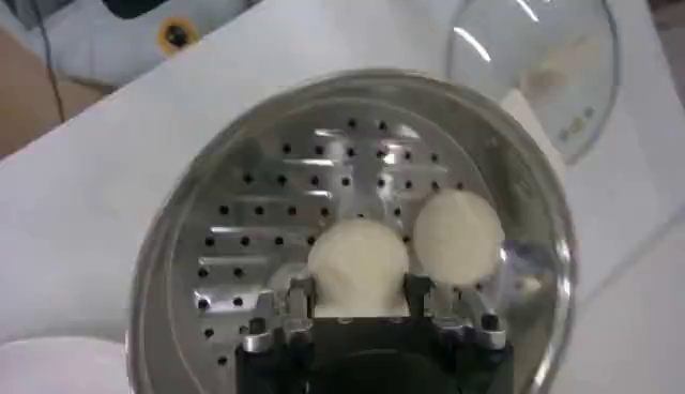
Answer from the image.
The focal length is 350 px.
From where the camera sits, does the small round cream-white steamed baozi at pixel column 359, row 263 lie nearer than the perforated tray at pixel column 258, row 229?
yes
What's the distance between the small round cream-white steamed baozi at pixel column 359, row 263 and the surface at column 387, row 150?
Roughly 12.7 cm in a straight line.
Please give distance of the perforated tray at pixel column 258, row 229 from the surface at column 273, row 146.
The distance is about 6.2 cm.
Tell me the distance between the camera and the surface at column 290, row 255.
Around 26.6 cm.
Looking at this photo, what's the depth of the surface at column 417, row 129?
Maybe 28.6 cm.
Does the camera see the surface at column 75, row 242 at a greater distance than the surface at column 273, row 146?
yes
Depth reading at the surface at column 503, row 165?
It's 26.9 cm away.
